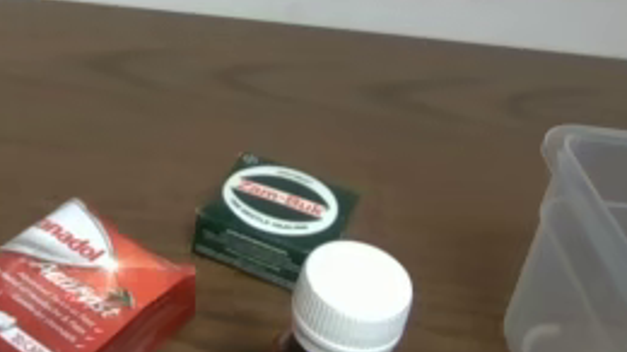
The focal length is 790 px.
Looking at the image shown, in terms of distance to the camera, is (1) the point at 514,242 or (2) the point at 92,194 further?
(1) the point at 514,242

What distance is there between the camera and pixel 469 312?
385mm

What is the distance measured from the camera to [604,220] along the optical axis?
0.286 metres

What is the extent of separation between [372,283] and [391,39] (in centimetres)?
44.8

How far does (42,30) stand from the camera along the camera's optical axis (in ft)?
1.782

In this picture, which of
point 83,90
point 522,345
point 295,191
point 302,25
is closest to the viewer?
point 522,345

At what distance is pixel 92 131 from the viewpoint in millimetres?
448

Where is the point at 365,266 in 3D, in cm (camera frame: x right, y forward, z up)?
(1.3, 21.7, -2.4)

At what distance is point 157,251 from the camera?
14.73 inches

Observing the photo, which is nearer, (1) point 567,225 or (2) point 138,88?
(1) point 567,225

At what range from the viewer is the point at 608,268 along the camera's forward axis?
0.884 ft

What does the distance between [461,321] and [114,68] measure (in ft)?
0.921

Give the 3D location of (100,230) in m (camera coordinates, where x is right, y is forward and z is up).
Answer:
(-0.090, 0.320, -0.023)

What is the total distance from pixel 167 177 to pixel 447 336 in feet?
0.544

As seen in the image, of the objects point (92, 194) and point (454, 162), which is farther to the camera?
point (454, 162)

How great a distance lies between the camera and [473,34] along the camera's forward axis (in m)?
0.648

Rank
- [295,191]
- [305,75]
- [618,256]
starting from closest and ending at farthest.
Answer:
[618,256]
[295,191]
[305,75]

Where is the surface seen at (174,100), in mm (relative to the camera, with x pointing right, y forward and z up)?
(-90, 496, 49)

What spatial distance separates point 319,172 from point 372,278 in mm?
246

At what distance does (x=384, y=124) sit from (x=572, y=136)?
0.203 metres

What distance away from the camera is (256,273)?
372mm

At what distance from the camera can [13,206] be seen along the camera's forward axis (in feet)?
1.241

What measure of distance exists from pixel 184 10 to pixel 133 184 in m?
0.232
